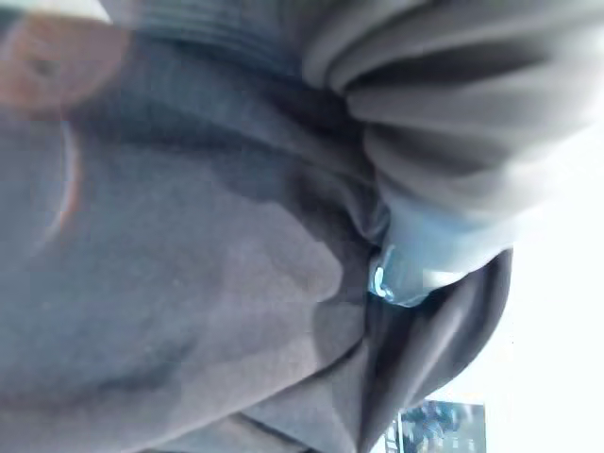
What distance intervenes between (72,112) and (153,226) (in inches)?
1.49

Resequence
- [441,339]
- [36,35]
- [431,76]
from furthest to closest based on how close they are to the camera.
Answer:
[441,339], [36,35], [431,76]

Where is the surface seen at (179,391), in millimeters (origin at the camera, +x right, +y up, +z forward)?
(-28, -32, 65)

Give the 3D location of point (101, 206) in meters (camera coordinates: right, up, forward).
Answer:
(-0.056, 0.010, 0.081)

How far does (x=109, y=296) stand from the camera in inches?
2.89

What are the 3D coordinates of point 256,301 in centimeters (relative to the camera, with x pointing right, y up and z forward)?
(-1.4, -1.6, 8.0)

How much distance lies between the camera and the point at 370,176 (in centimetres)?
8.8

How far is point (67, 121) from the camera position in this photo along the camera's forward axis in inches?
3.15

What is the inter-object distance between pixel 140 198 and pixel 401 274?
0.08 metres

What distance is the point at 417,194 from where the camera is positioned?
7.1 cm

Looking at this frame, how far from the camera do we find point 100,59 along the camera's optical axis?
79 millimetres

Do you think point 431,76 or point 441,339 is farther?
point 441,339

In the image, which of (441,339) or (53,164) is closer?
(53,164)

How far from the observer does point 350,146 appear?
0.09 meters

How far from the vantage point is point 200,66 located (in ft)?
0.23

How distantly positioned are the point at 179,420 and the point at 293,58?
84mm

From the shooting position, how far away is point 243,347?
0.08 metres

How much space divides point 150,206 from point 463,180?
80mm

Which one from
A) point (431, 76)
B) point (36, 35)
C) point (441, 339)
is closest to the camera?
point (431, 76)

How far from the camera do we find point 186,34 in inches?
2.54

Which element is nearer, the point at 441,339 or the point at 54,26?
the point at 54,26

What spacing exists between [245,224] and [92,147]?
0.05 meters

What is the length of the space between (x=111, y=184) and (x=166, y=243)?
0.02m
